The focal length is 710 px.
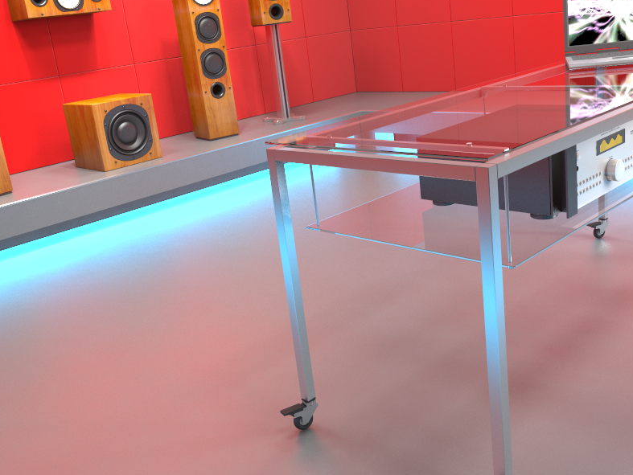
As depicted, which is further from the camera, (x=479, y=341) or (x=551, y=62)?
(x=551, y=62)

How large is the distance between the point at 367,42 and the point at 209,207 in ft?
8.25

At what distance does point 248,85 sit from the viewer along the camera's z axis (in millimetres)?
5131

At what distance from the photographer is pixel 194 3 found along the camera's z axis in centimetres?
413

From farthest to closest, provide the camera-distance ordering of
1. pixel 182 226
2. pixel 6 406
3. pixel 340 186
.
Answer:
pixel 340 186 → pixel 182 226 → pixel 6 406

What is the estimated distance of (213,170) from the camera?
4.07 meters

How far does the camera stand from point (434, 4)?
5.10 metres

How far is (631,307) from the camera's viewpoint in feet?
6.88

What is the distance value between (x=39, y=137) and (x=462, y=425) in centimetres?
333

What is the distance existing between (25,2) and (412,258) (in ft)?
8.36

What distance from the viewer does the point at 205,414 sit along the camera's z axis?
1822mm

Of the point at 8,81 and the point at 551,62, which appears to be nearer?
the point at 8,81

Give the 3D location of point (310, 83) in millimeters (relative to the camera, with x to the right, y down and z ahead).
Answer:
(-50, -1206, 5530)

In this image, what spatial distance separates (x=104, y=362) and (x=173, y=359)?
22 cm

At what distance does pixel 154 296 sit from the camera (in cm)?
266

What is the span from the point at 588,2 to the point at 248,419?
1.63 metres

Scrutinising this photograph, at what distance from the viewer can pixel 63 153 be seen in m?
4.26

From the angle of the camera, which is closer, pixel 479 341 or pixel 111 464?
pixel 111 464

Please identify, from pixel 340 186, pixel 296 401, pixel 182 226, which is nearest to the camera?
pixel 296 401

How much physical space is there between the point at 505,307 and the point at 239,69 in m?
3.38

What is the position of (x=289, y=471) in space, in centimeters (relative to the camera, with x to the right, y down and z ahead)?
(-6, 50, 156)

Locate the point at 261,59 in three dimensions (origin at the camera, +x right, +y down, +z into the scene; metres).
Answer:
(-0.40, -1.30, 5.18)

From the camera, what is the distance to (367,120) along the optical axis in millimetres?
1609
